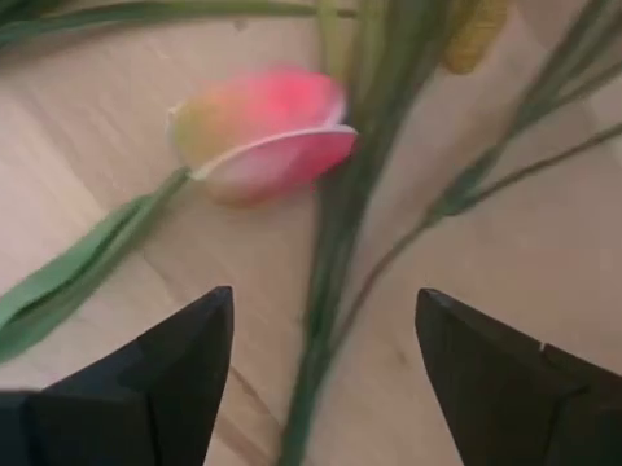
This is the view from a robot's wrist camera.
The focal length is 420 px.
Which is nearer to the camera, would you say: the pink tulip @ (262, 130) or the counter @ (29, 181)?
When the pink tulip @ (262, 130) and the counter @ (29, 181) are compared by distance to the camera, the closer is the pink tulip.

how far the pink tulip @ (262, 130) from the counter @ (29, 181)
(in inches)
The Euclidean distance from the pink tulip @ (262, 130) to the counter @ (29, 181) measures 3.1 inches.

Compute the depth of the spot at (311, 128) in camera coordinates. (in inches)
The distance between the lens and the spot at (311, 128) is 3.9 inches.

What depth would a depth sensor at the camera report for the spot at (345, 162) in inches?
The distance from the camera to the spot at (345, 162) is 5.1 inches.

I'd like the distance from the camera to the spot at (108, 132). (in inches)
The spot at (108, 132) appears at a camera distance of 4.8 inches.

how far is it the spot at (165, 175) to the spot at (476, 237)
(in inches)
Taking depth into account, the spot at (165, 175) and the spot at (476, 237) are 3.9 inches apart.

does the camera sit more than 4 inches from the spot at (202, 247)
Yes.

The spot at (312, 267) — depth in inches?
By my estimate, the spot at (312, 267) is 5.2 inches from the camera.

